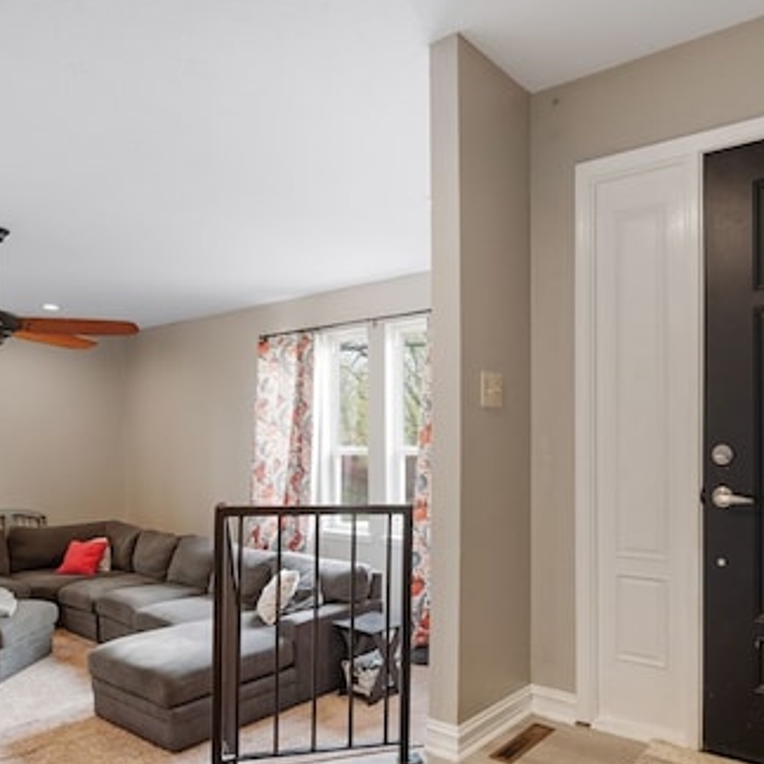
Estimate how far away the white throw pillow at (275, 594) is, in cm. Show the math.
Endpoints: (295, 570), (262, 622)
Real span ≈ 40.7 cm
Span in the image = √((295 - 262)² + (622 - 570)²) = 62 px
Focal length ≈ 620 px
Depth = focal length · real span / span in the image = 620 · 40.7 / 62 = 407.0 cm
